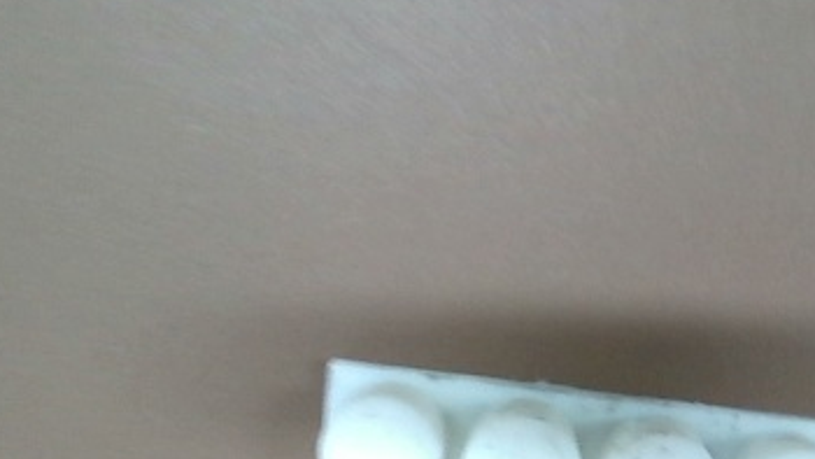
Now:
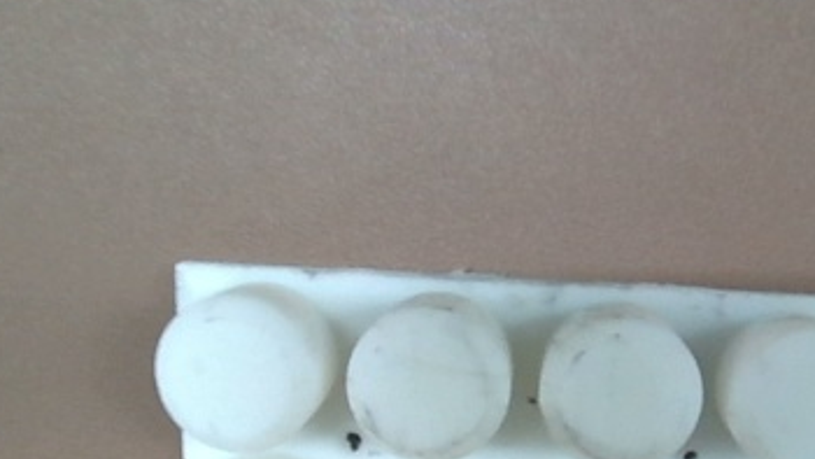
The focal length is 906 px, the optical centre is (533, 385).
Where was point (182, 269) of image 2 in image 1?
[333, 365]
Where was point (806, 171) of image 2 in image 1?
[806, 328]
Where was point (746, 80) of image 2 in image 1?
[767, 260]
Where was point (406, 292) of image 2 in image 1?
[504, 397]
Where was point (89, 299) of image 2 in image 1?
[257, 382]
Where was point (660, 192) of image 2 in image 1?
[697, 335]
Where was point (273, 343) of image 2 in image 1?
[409, 433]
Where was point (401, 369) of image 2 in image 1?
out of view
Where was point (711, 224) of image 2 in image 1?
[732, 361]
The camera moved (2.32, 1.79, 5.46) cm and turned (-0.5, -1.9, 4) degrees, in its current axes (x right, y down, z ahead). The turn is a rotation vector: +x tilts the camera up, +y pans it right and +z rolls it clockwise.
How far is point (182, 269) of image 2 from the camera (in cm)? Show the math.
Match in image 1: (333, 365)
Lens distortion: small
With the camera's turn undone = (333, 365) rotated by (0.5, 1.9, -4) degrees = (363, 370)
Disparity in x = 363 − 182 = 181 px
Pixels from centre = 363 − 533 = -170 px
Depth = (focal length × move right − pixels from centre × move ahead) ÷ disparity = (906 × 2.32 − (-170) × 5.46) ÷ 181 = (2101.92 − (-928.2)) ÷ 181 = 3030.12 ÷ 181 = 16.7 cm
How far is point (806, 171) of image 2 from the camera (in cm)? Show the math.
Match in image 1: (806, 328)
Lens distortion: small
With the camera's turn undone = (806, 328) rotated by (0.5, 1.9, -4) degrees = (834, 299)
Disparity in y = 299 − 171 = 128 px
Pixels from centre = 299 − 385 = -86 px
Depth = (focal length × move down − pixels from centre × move ahead) ÷ disparity = (906 × 1.79 − (-86) × 5.46) ÷ 128 = (1621.74 − (-469.56)) ÷ 128 = 2091.3 ÷ 128 = 16.3 cm
